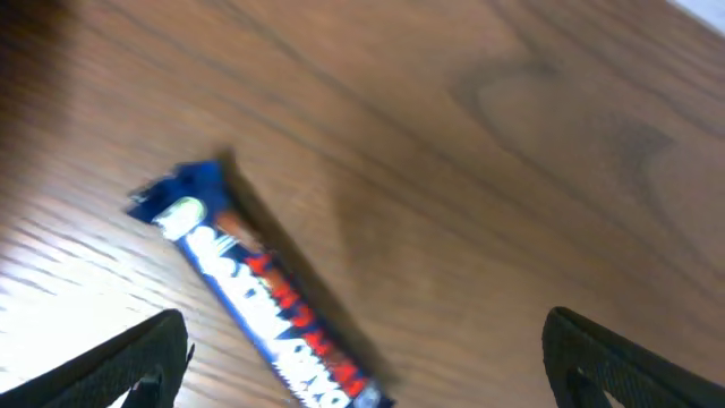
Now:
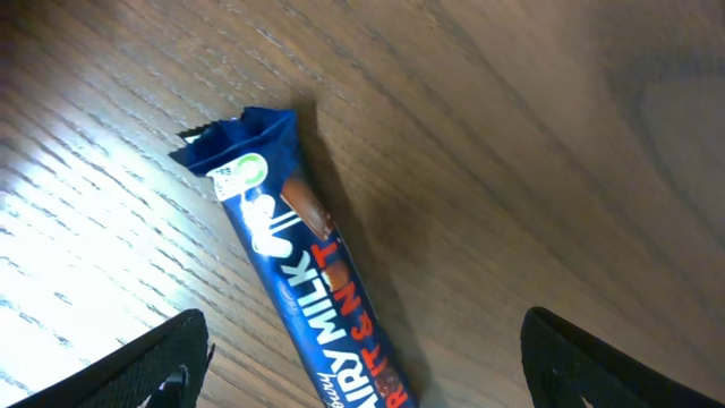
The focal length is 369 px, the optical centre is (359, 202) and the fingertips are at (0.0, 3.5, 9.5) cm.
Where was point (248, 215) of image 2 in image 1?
[194, 246]
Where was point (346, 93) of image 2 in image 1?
[257, 141]
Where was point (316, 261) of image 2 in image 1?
[253, 269]
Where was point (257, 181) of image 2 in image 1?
[196, 218]
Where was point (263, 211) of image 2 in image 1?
[205, 240]
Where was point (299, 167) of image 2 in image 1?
[228, 201]
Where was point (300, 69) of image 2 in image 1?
[217, 130]
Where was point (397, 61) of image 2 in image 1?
[290, 110]
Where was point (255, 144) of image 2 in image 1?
[188, 190]
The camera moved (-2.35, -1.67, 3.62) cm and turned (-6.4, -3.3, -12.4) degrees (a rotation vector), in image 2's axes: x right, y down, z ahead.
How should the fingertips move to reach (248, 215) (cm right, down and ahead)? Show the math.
In image 1: (194, 246)
Lens distortion: small
Without the rotation = (194, 246) rotated by (6.4, 3.3, 12.4) degrees = (218, 171)
Parallax in y = 171 - 215 = -44 px
Pixels from centre = 171 - 202 = -31 px
Depth = (focal length × move down - pixels from centre × move ahead) / parallax = (369 × (-1.67) - (-31) × 3.62) / (-44) = (-616.23 - (-112.22)) / (-44) = -504.01 / (-44) = 11.5 cm
Right of the camera = (x - centre x) × depth / focal length = (248 - 359) × 11.5 / 369 = -3.5 cm
Down from the camera = (y - centre y) × depth / focal length = (215 - 202) × 11.5 / 369 = 0.4 cm
Offset = (right, down, depth) - fingertips = (-3.5, 0.4, 11.5) - (0.0, 3.5, 9.5) = (-3.5, -3.1, 2.0) cm
Between the fingers? no
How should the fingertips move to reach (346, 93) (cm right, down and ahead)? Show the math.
In image 1: (257, 141)
Lens distortion: small
Without the rotation = (257, 141) rotated by (6.4, 3.3, 12.4) degrees = (297, 80)
Parallax in x = 297 - 346 = -49 px
Pixels from centre = 297 - 359 = -62 px
Depth = (focal length × move right - pixels from centre × move ahead) / parallax = (369 × (-2.35) - (-62) × 3.62) / (-49) = (-867.15 - (-224.44)) / (-49) = -642.71 / (-49) = 13.1 cm
Right of the camera = (x - centre x) × depth / focal length = (346 - 359) × 13.1 / 369 = -0.5 cm
Down from the camera = (y - centre y) × depth / focal length = (93 - 202) × 13.1 / 369 = -3.9 cm
Offset = (right, down, depth) - fingertips = (-0.5, -3.9, 13.1) - (0.0, 3.5, 9.5) = (-0.5, -7.4, 3.6) cm
Between the fingers? no
